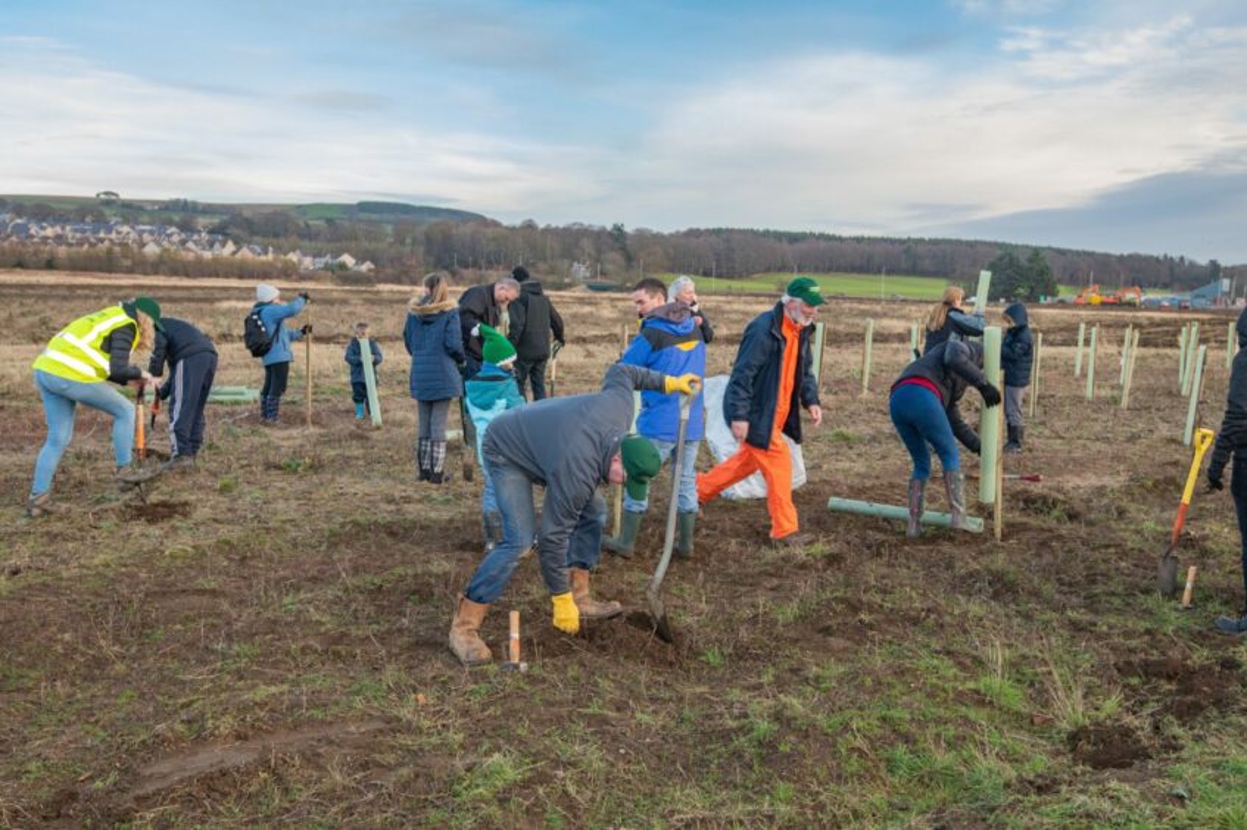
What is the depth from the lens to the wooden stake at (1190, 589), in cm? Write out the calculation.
Edges: (1193, 565), (1184, 608)
Real size across the view ~ 26.6 cm
Size in pixels = sqrt((1193 - 1184)**2 + (608 - 565)**2) = 44 px
Focal length ~ 960 px
Distance = focal length * real size / size in pixels = 960 * 26.6 / 44 = 580.4 cm
